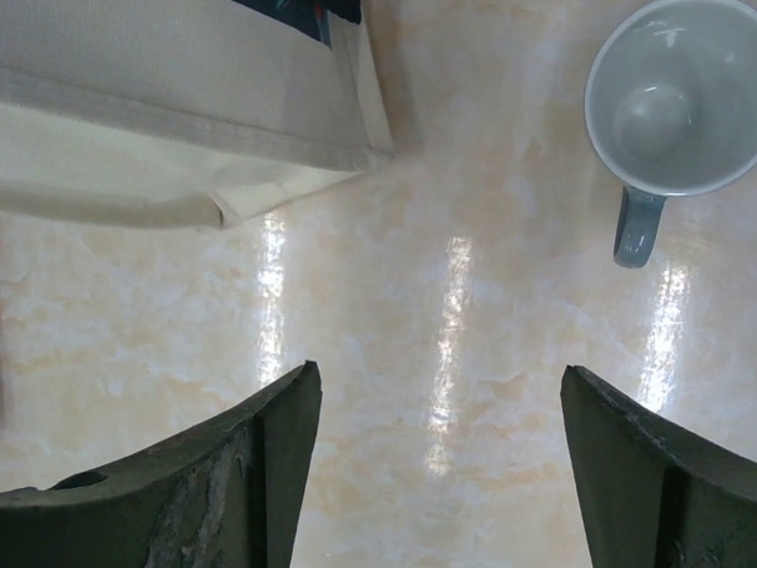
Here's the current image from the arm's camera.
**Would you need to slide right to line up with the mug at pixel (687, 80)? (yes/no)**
Yes.

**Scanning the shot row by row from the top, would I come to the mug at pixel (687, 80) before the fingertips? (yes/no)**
Yes.

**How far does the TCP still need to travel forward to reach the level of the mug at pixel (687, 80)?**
16.4 cm.

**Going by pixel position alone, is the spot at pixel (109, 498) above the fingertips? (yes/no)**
No.

